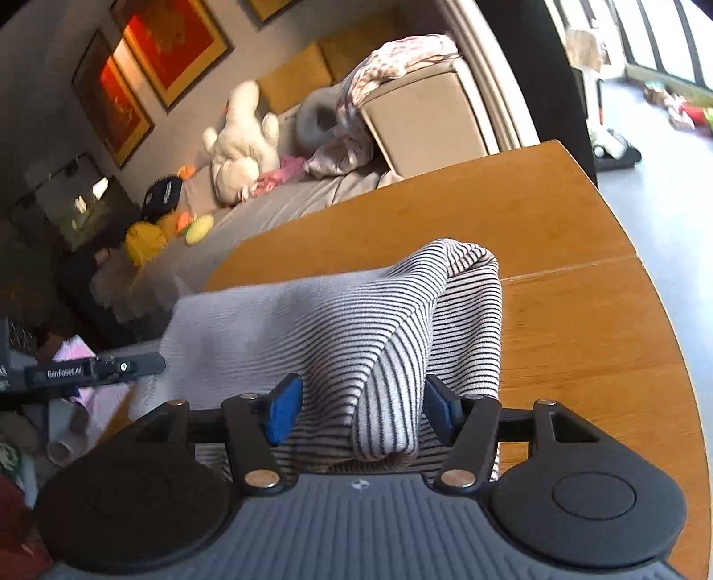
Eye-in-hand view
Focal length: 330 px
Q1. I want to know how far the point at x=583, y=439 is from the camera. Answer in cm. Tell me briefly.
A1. Seen from the camera, the point at x=583, y=439 lies at a depth of 6.5 cm.

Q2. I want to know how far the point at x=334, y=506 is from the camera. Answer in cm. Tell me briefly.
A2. Seen from the camera, the point at x=334, y=506 lies at a depth of 4.9 cm.

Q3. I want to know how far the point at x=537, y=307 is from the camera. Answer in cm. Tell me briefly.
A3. Seen from the camera, the point at x=537, y=307 lies at a depth of 18.6 cm.

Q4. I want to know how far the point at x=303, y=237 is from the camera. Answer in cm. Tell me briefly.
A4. Seen from the camera, the point at x=303, y=237 lies at a depth of 46.9 cm.

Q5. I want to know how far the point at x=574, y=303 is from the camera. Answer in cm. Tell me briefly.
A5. Seen from the camera, the point at x=574, y=303 lies at a depth of 17.3 cm.

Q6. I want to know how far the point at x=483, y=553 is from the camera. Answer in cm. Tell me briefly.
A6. Seen from the camera, the point at x=483, y=553 lies at a depth of 3.7 cm.

